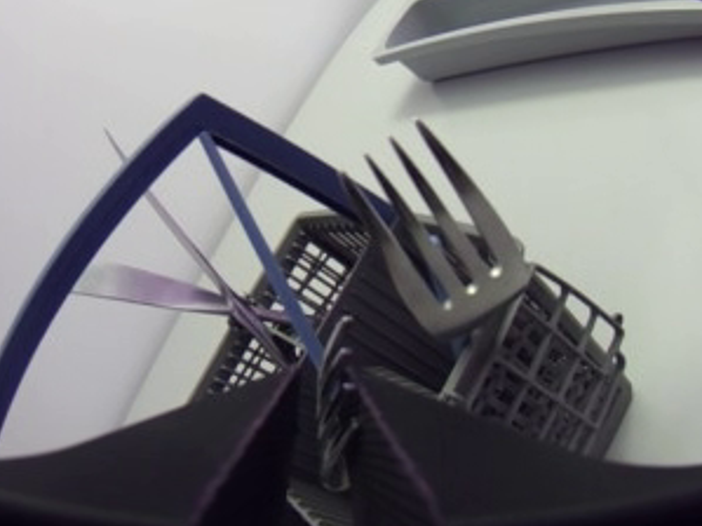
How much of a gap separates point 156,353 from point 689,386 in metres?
0.633

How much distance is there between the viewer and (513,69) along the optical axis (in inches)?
16.18

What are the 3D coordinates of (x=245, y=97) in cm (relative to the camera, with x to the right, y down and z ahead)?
(-15.0, -23.8, 72.7)

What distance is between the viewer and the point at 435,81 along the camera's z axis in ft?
1.633

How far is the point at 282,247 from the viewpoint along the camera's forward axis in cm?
26.3

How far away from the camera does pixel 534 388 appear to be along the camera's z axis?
0.155 meters

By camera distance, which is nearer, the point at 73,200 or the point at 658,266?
the point at 658,266

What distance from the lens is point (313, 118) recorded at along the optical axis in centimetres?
69.0

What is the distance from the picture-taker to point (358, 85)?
25.02 inches

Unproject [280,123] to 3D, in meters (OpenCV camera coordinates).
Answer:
(-0.102, -0.206, 0.760)

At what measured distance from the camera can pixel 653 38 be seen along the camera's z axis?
293mm

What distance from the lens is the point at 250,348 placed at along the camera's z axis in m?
0.259

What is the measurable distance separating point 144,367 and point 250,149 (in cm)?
57.7

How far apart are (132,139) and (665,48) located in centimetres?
60.9

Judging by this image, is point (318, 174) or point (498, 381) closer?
point (498, 381)

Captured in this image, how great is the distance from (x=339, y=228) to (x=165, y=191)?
0.504m

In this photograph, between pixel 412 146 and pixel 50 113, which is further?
pixel 50 113

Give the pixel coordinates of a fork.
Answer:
(442,259)
